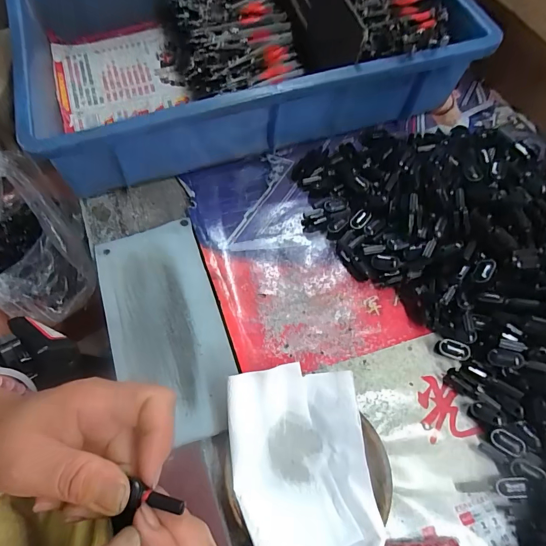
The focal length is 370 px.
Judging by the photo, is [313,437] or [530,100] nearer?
[313,437]

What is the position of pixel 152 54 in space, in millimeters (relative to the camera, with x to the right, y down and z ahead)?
(-154, -267, 495)

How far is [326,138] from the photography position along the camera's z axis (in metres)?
0.428

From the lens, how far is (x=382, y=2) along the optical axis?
0.402 m

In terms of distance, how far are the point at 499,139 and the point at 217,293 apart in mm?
298

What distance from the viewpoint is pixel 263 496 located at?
235 millimetres

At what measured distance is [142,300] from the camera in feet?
1.030

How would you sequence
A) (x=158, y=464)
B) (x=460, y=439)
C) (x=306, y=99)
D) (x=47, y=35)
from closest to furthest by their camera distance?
(x=158, y=464) → (x=460, y=439) → (x=306, y=99) → (x=47, y=35)

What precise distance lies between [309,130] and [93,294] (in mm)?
344

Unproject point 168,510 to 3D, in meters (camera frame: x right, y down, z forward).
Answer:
(-0.048, 0.109, 0.155)

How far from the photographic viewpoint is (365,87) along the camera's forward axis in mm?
373

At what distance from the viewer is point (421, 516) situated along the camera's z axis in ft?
0.828

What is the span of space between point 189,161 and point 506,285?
29.5cm

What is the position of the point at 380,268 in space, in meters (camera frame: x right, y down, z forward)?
(0.091, -0.001, 0.341)

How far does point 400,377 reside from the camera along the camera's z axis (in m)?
0.301

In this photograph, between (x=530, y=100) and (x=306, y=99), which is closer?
(x=306, y=99)

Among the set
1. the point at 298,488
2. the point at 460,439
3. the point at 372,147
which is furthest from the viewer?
the point at 372,147

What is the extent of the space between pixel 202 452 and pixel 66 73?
0.474 metres

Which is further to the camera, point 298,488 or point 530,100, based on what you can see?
point 530,100

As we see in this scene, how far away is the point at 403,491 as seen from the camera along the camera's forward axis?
10.22 inches

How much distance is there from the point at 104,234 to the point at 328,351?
0.778 ft

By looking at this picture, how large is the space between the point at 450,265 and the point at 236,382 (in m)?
0.196

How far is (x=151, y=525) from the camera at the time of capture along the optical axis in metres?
0.144
